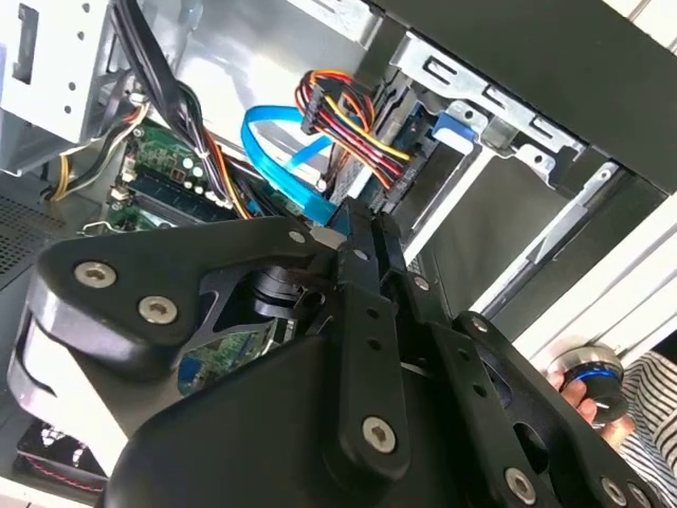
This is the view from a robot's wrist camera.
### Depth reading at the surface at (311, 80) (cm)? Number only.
18.1

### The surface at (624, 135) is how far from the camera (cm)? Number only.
15.0

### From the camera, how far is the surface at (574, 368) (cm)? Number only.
42.5

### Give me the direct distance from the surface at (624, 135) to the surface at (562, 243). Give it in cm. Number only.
4.8

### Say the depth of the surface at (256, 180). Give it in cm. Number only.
29.3

